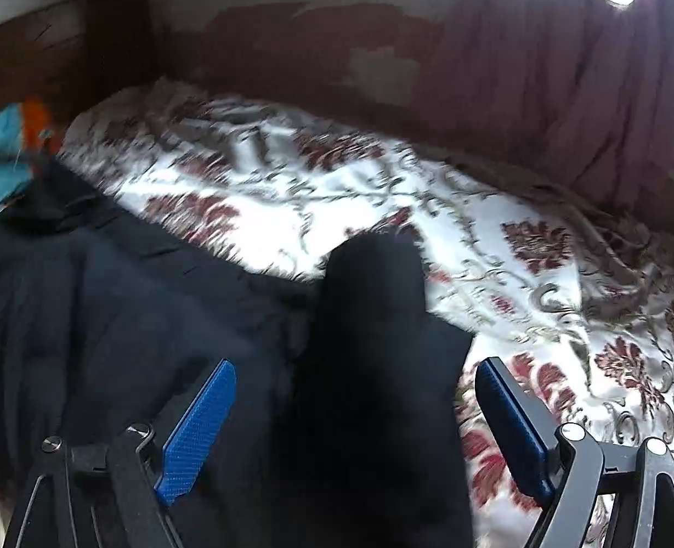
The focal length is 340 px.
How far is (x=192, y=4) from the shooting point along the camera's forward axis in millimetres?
798

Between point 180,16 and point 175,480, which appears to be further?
point 180,16

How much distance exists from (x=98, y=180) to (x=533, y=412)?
838mm

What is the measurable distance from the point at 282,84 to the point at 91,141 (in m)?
0.608

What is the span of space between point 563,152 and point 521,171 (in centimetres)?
12.4

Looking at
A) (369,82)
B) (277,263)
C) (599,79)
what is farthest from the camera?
(369,82)

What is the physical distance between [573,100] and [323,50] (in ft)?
2.135

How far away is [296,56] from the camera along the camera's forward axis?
816 millimetres

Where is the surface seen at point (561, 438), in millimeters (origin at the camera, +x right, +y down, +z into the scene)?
(56, 42, 63)

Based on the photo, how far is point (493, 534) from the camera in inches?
6.38

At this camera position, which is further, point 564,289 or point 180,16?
point 180,16

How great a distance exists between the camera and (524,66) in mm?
541

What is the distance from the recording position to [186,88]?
2.708ft

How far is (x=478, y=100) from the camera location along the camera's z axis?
2.155ft

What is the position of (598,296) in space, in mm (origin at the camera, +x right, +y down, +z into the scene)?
(419, 38, 422)

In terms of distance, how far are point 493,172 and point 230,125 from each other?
577 millimetres

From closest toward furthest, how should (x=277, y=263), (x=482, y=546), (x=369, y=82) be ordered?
(x=482, y=546)
(x=277, y=263)
(x=369, y=82)

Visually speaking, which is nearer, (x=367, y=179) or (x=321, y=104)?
(x=367, y=179)

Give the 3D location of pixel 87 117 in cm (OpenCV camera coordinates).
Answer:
(-79.0, -48.4, 75.1)

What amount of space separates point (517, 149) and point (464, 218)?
34.1cm

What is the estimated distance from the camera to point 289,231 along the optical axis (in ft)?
1.364

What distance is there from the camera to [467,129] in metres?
0.714

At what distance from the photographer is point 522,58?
532mm
